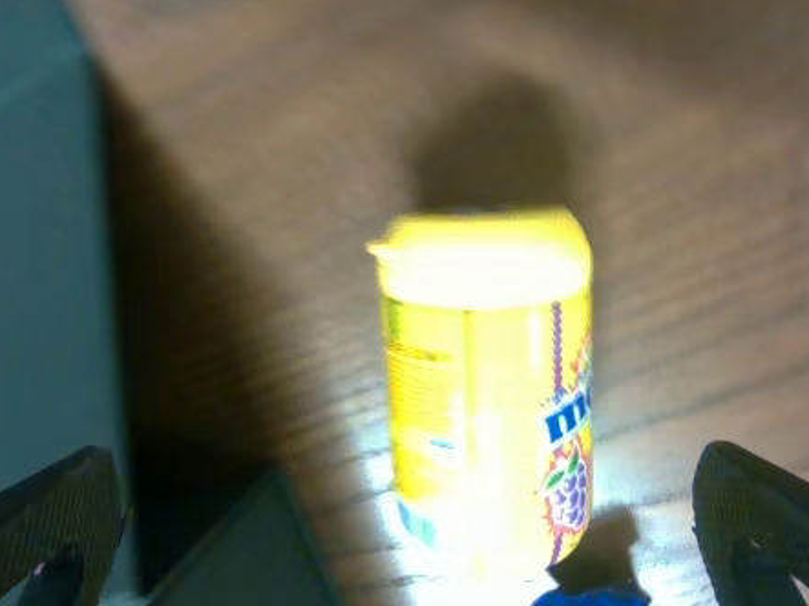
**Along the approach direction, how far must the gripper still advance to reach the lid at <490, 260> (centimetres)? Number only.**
5.7

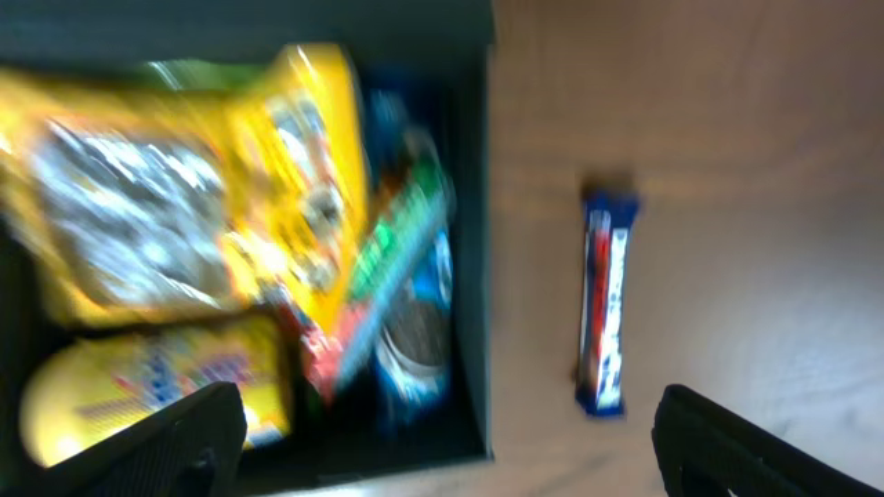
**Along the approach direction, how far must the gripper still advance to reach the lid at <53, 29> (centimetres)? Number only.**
8.4

